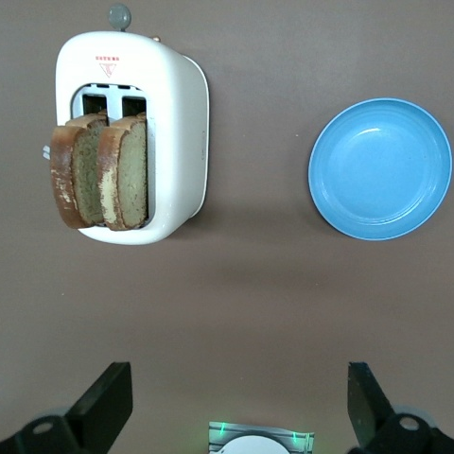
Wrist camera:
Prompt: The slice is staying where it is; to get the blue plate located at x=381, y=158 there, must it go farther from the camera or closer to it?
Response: Closer.

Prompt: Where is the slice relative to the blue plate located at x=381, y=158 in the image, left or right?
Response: Left.

